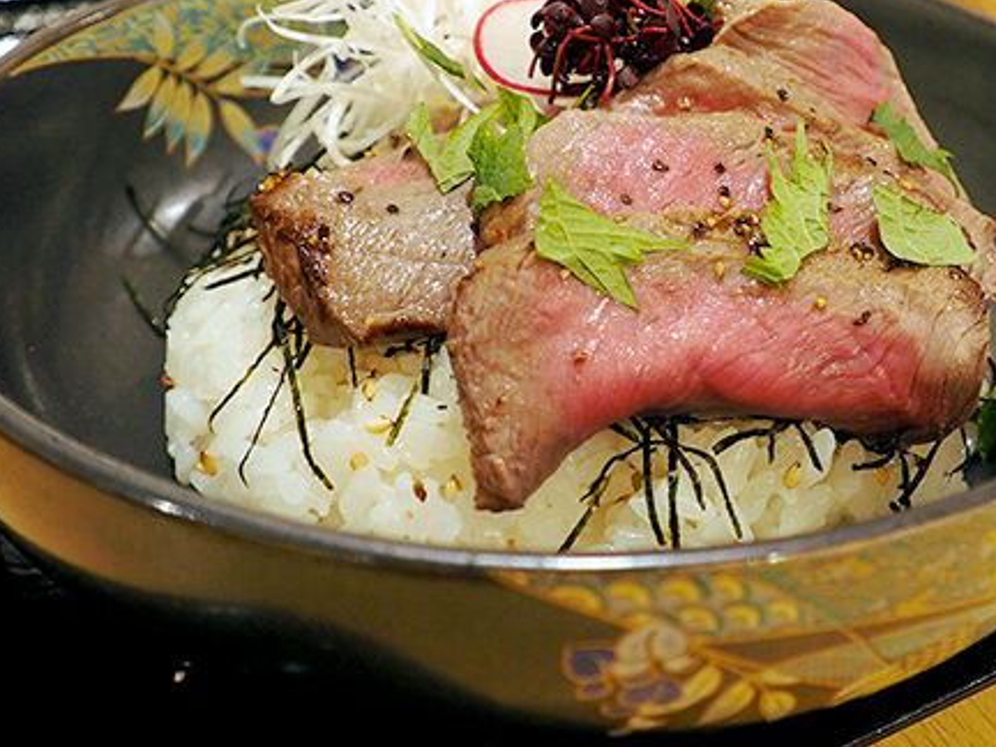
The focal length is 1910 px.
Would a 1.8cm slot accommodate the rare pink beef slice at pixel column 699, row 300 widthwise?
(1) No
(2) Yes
1
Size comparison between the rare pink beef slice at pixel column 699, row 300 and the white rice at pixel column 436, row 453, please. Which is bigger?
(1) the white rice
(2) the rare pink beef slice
1
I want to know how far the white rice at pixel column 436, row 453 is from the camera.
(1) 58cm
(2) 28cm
2
